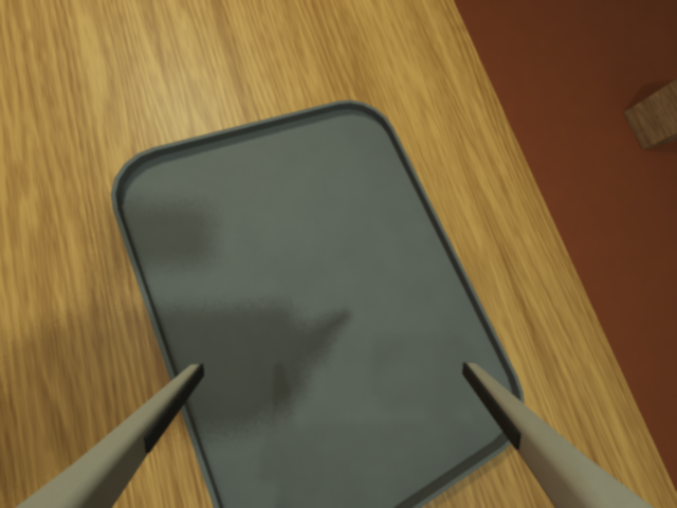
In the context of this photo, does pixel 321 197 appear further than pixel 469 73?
No

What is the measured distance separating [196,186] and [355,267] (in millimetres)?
126

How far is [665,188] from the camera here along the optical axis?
119.7cm

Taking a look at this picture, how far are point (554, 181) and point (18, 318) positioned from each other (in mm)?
1338

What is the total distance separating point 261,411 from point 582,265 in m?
1.193

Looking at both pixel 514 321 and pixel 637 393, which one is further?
pixel 637 393

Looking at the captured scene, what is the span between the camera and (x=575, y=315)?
0.261 meters

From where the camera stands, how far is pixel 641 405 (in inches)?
37.82

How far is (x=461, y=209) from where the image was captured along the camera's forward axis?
0.867 feet

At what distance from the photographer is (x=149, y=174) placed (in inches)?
8.61

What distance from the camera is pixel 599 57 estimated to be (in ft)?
4.265

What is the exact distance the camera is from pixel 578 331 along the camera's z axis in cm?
25.8

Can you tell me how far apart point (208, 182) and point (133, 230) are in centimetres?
5.7

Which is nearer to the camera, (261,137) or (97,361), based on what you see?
(97,361)

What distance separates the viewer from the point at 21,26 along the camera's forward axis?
22.9 centimetres

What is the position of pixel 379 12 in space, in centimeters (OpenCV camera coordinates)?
(3.8, -22.6, 29.8)

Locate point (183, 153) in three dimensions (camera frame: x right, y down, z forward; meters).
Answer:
(-0.110, -0.071, 0.227)

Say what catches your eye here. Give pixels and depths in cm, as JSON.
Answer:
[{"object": "tray", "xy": [312, 312], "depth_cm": 21.8}]
